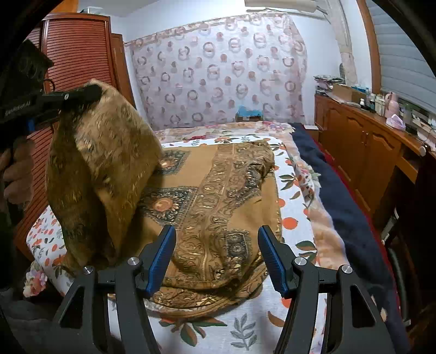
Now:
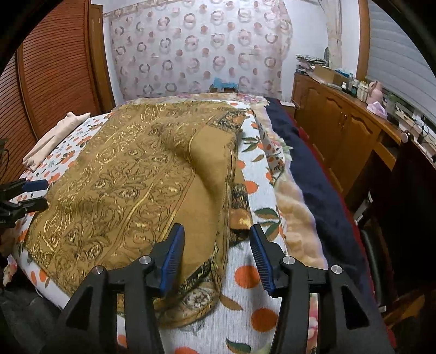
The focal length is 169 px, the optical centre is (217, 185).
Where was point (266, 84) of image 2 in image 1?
[289, 109]
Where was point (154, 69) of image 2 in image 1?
[180, 99]
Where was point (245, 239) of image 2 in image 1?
hidden
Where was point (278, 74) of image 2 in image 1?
[299, 97]
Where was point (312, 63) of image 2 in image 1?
[329, 82]
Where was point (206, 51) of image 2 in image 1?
[228, 80]
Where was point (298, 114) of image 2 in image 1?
[322, 136]
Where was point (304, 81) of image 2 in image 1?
[325, 102]
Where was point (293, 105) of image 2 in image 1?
[317, 128]
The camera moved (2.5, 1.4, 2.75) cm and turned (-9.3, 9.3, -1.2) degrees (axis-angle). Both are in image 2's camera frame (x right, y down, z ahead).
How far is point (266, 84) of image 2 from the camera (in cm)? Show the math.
In image 1: (289, 109)
Lens distortion: too large to triangulate
Depth ≈ 172.5 cm
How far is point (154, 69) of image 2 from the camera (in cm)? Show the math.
In image 1: (180, 99)
Lens distortion: too large to triangulate
Depth ≈ 162.9 cm
